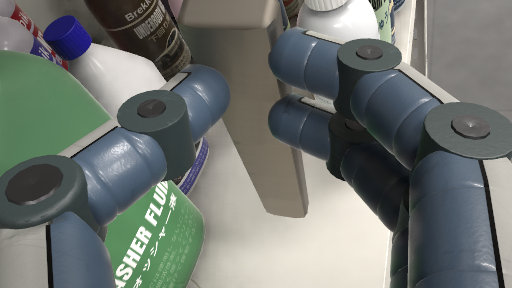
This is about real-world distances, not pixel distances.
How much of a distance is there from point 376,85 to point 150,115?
0.05 meters

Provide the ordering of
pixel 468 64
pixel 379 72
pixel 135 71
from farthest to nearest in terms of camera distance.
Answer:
pixel 468 64
pixel 135 71
pixel 379 72

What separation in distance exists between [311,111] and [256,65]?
0.71 inches

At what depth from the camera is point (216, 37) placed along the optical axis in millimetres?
102

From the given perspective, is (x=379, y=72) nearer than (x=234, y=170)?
Yes

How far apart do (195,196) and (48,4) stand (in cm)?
38.8

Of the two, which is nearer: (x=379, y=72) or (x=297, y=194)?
(x=379, y=72)

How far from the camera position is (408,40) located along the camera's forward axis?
1.582 feet

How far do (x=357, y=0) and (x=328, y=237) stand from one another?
0.20 meters

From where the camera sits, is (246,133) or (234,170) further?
(234,170)

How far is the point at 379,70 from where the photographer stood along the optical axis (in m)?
0.09

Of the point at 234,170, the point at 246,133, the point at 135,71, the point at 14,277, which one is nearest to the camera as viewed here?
the point at 14,277

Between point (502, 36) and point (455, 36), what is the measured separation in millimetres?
106

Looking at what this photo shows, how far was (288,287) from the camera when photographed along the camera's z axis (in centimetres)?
37.0

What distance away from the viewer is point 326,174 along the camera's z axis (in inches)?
16.51

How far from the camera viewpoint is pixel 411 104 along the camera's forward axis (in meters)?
0.08

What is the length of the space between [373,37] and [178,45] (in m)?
0.30

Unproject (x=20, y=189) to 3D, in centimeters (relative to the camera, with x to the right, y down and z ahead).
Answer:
(-4.2, 0.8, 7.9)

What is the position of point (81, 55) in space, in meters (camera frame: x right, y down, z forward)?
(-0.131, -0.066, 0.331)

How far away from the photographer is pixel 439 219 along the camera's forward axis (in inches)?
2.42

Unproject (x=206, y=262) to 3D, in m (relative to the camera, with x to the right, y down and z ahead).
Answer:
(-0.046, 0.109, 0.406)

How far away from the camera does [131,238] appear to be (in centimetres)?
32.0

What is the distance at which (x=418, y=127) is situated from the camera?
0.255 feet
